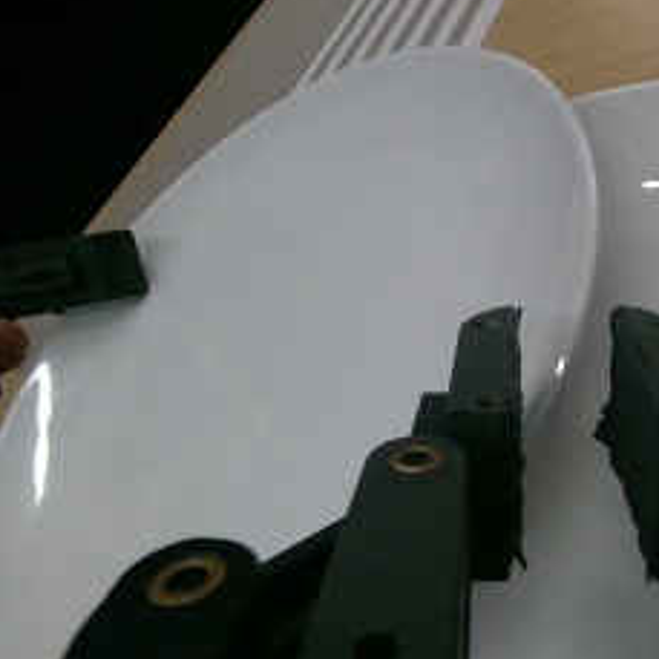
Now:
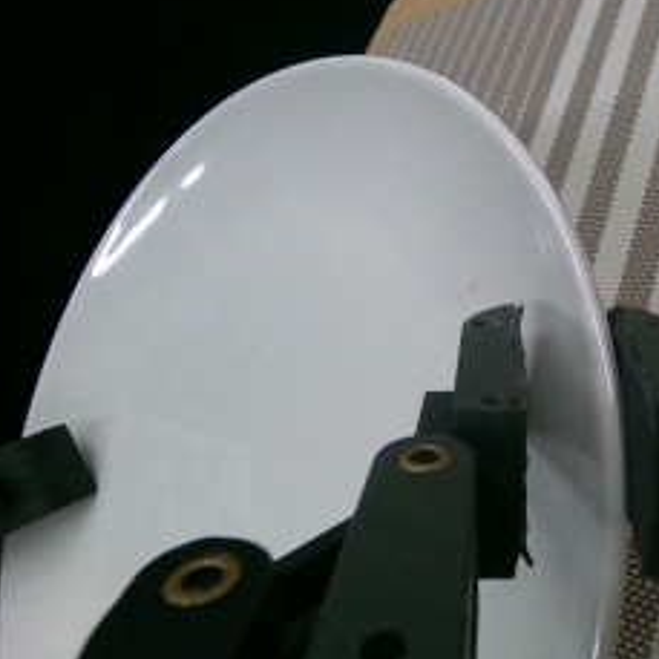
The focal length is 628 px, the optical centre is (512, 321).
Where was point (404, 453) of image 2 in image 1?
on the gripper
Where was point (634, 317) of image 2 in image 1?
on the gripper
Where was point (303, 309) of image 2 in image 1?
out of view
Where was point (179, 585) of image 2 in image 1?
on the gripper
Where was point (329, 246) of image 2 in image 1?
out of view
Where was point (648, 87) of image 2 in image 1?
out of view
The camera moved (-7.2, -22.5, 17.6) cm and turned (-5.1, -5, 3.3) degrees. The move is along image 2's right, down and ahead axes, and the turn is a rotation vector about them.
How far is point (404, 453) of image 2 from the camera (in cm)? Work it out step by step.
In image 1: it moves with the camera, so can't triangulate
Estimated depth ≈ 6.8 cm
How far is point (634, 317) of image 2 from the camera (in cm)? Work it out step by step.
In image 1: it moves with the camera, so can't triangulate
Estimated depth ≈ 9.3 cm
